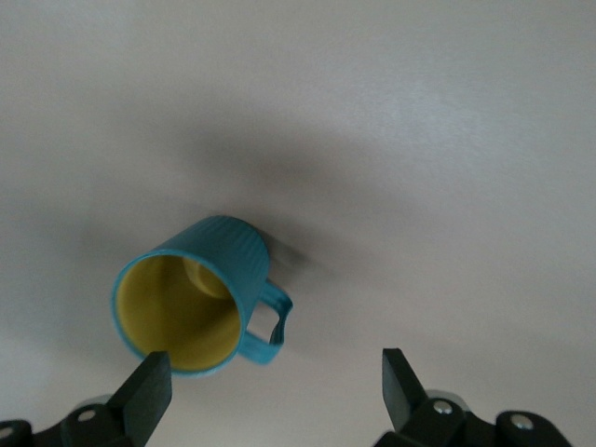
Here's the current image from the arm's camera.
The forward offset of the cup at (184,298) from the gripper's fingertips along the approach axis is 0.123 metres.
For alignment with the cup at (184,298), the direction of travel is left.
